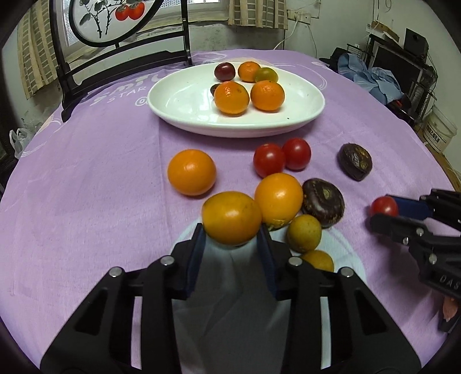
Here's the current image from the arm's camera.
**What's the grasp width for the orange fruit seen at (191,172) (m)? Roughly is fine. Return JSON.**
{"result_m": 0.04}

**Which one is closer to the lens, the white plate or the purple printed cloth, in this image? Return JSON.**
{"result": "purple printed cloth"}

**Roughly how far is the orange fruit seen at (191,172) from the white plate seen at (181,99) in the actual scene (m)? Roughly is fine. Return JSON.**
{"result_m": 0.17}

**what depth is the orange fruit seen at (191,172) at
Measure in m. Roughly is fine. Return JSON.**
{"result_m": 0.12}

